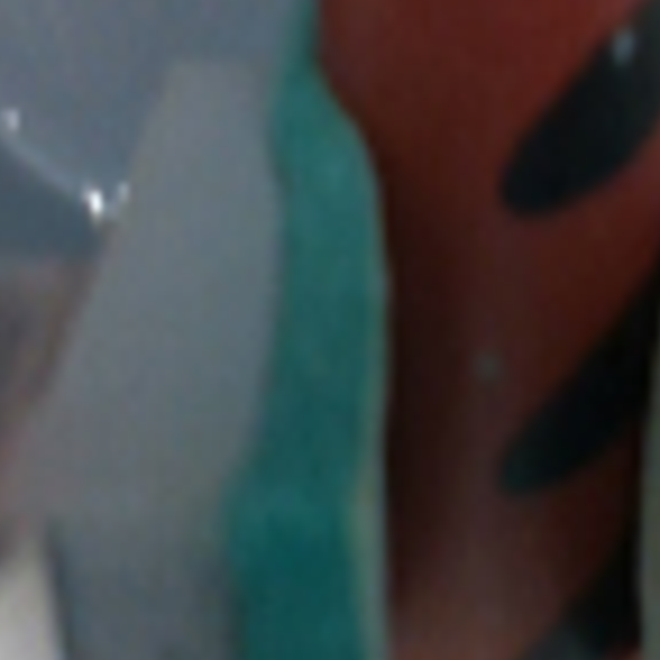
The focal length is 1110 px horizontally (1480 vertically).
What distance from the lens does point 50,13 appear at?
0.196 metres

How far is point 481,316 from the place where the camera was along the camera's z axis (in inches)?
2.48

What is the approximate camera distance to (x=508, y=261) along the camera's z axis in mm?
62

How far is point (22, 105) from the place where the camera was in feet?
0.663

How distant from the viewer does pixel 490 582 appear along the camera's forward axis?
69 millimetres

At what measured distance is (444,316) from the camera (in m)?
0.063

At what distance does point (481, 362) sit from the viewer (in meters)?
0.064

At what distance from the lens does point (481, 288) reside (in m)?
0.062

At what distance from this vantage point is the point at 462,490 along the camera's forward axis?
6.7 centimetres
